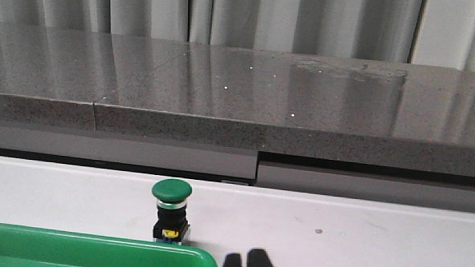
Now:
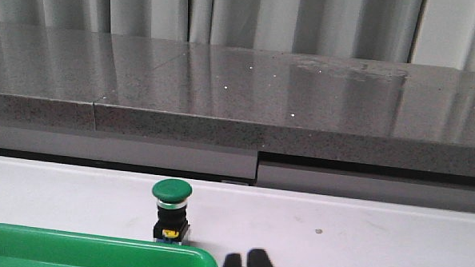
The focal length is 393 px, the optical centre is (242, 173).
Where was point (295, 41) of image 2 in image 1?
[295, 41]
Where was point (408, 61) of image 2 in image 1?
[408, 62]
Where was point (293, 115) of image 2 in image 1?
[293, 115]
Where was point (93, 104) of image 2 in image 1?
[93, 104]
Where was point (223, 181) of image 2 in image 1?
[223, 181]
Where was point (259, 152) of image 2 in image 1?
[259, 152]
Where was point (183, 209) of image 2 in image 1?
[183, 209]
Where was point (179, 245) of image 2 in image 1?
[179, 245]
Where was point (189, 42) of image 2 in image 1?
[189, 42]
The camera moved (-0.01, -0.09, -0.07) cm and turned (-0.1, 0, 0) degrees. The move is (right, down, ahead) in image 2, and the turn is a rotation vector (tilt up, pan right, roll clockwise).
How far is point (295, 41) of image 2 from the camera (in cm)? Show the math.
Match in image 1: (295, 41)
Lens distortion: small
Without the rotation = (295, 41) rotated by (0.1, 0, 0) degrees = (295, 40)
Parallax in y = 40 - 41 = -1 px, too small to triangulate
Estimated depth ≈ 95.8 cm
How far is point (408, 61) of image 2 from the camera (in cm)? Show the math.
Match in image 1: (408, 62)
Lens distortion: small
Without the rotation = (408, 62) rotated by (0.1, 0, 0) degrees = (408, 61)
Parallax in x = 408 - 408 = 0 px, too small to triangulate
Estimated depth ≈ 100.3 cm
